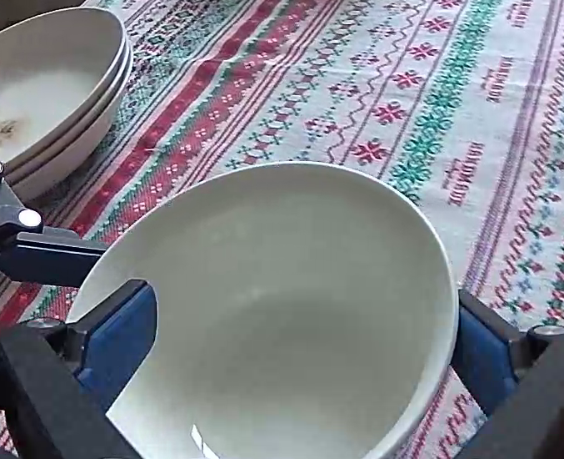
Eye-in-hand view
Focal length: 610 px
[request] Does the gap between the lens and the surface at column 316, row 346 exceed 7.5 centimeters?
[reply] yes
[request] Relative to the surface at column 57, row 406, how far back does the surface at column 127, row 127 sit, in cm? Just the number.
[reply] 28.9
[request] What's the range from the camera to the surface at column 162, row 63, in cm? Just the number.
[reply] 39.7
[request] Guess how far the surface at column 202, row 210 is from the lens. Answer in cm. Just the number.
[reply] 17.7
